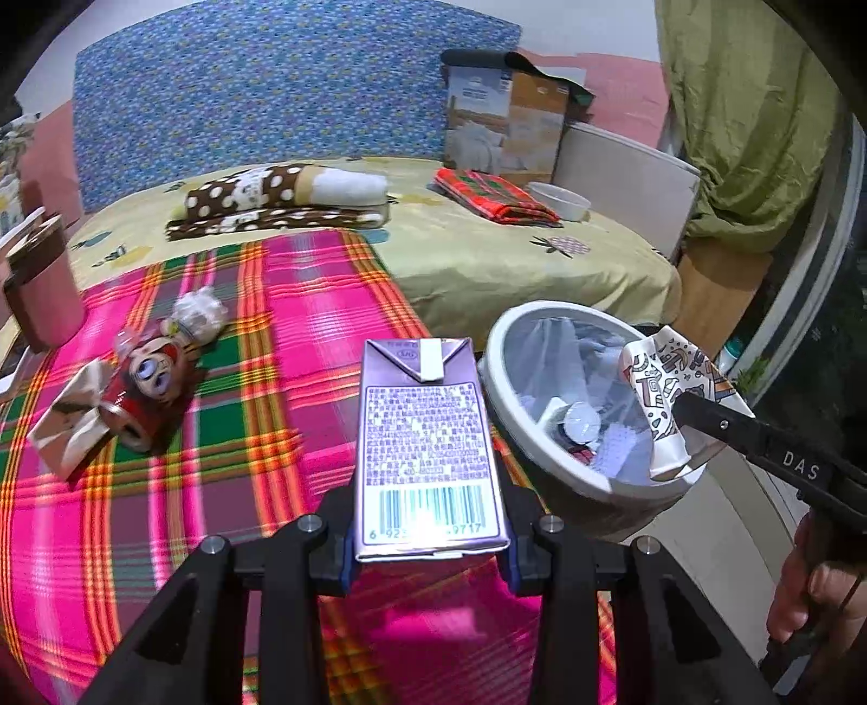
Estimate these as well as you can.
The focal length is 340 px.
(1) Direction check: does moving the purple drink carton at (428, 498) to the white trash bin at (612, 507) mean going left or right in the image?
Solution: Right
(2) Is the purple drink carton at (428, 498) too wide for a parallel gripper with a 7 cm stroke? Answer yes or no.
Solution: No
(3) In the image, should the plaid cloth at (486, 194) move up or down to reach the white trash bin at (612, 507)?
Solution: Down
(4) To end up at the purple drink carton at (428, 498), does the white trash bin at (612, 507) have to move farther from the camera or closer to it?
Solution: Closer
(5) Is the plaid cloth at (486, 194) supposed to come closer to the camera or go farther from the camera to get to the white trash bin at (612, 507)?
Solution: Closer
